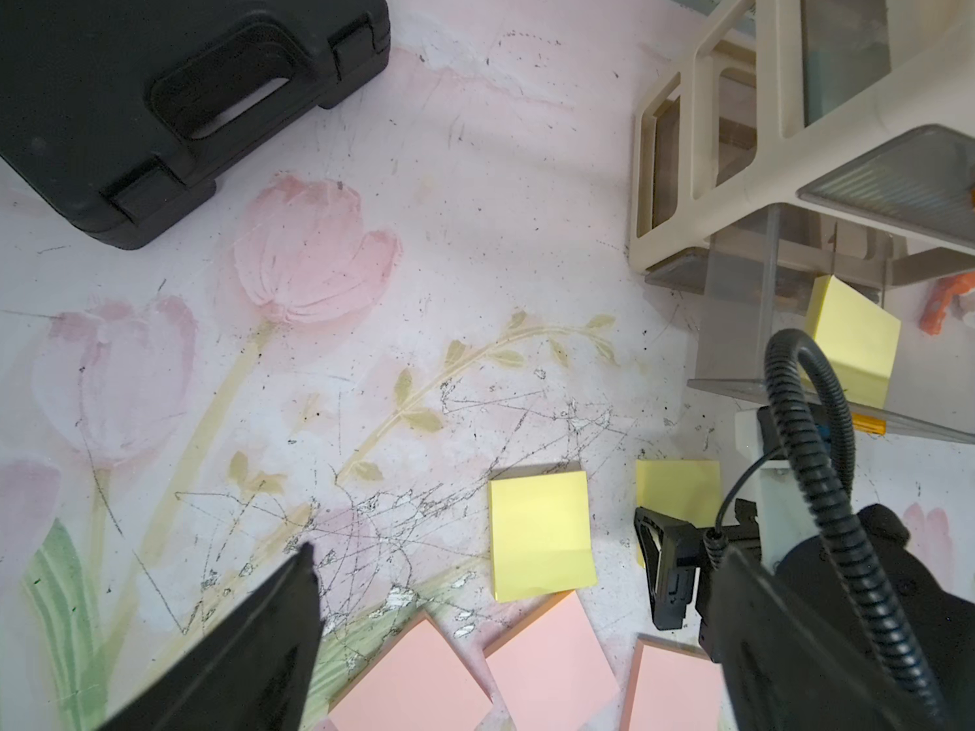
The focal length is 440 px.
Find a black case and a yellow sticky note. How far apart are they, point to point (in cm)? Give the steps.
Black case: at (89, 51), depth ≈ 24.2 cm
Yellow sticky note: at (542, 530), depth ≈ 32.6 cm
Offset in the image plane ≈ 38.1 cm
Depth offset = 32.6 - 24.2 = 8.4 cm
Straight-line distance = √(offset in the image plane² + depth offset²) = √(38.1² + 8.4²) = 39.0 cm
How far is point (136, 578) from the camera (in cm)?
26.4
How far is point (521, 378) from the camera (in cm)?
35.1
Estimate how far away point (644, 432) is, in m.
0.375
